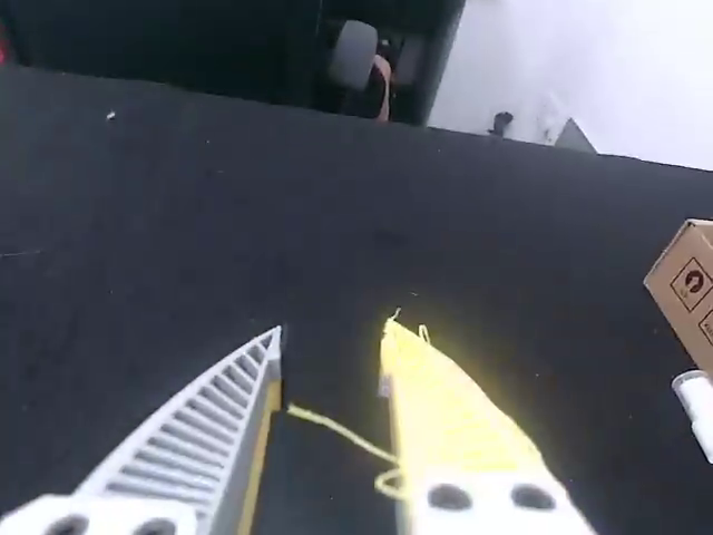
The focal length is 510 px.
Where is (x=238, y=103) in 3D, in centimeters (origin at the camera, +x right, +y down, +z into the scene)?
(-8.3, -12.7, 40.5)

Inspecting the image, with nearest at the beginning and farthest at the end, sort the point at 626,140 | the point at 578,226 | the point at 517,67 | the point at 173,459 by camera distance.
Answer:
the point at 173,459
the point at 578,226
the point at 626,140
the point at 517,67

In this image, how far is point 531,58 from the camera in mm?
1665

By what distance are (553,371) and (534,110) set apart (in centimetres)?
162.5

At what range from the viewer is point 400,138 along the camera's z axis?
408mm

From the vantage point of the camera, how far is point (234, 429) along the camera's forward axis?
0.09 meters

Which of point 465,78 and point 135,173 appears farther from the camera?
point 465,78

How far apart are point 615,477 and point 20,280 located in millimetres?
294

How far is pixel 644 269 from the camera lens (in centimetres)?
34.2

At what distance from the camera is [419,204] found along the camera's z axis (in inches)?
13.75

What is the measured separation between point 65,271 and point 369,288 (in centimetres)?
15.8

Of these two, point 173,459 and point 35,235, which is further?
point 35,235

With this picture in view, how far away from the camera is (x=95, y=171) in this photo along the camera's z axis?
31.9cm

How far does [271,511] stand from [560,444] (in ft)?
0.44

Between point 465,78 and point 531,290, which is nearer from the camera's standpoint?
point 531,290

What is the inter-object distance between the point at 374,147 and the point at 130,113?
18.2cm

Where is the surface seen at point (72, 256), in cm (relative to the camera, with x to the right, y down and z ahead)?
(-14.1, -0.3, 26.6)

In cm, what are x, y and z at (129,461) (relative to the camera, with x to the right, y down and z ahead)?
(-3.5, 3.3, 8.3)

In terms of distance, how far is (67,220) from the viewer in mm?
285

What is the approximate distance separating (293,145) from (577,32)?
1430 mm

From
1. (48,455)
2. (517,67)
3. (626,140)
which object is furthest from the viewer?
(517,67)

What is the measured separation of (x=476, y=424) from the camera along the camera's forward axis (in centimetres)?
9.3

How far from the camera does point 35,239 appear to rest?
0.27 m
